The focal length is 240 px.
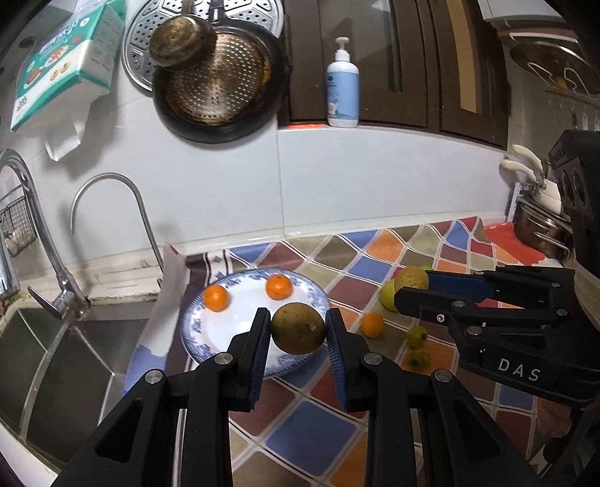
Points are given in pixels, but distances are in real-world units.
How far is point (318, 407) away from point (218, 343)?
15.7 cm

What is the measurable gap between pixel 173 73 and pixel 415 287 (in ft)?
1.333

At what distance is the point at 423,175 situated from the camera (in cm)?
45.9

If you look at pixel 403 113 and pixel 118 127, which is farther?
pixel 403 113

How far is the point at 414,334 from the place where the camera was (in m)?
0.258

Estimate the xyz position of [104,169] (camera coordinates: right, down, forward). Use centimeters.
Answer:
(-37.7, -15.0, 32.4)

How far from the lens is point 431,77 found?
1.337ft

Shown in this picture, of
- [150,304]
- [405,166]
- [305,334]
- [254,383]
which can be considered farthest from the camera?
[405,166]

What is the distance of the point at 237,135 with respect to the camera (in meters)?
0.351

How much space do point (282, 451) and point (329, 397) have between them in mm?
80

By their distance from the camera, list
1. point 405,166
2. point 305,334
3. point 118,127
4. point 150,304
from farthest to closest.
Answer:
point 405,166 → point 150,304 → point 118,127 → point 305,334

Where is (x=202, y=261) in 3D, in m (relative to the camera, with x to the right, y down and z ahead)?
(-0.185, 0.033, 0.422)

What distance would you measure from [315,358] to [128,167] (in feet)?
1.473

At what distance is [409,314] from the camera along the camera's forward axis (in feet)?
0.444

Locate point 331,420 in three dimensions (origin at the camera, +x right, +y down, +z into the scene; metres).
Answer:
(0.033, 0.181, 0.191)

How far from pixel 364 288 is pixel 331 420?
229mm

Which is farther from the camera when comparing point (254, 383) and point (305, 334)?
point (305, 334)

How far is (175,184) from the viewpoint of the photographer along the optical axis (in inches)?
14.89

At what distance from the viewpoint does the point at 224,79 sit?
0.276 meters

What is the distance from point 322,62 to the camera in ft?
1.237

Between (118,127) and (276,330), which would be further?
(118,127)

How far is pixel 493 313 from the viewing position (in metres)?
0.082

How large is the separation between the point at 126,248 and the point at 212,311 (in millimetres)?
270
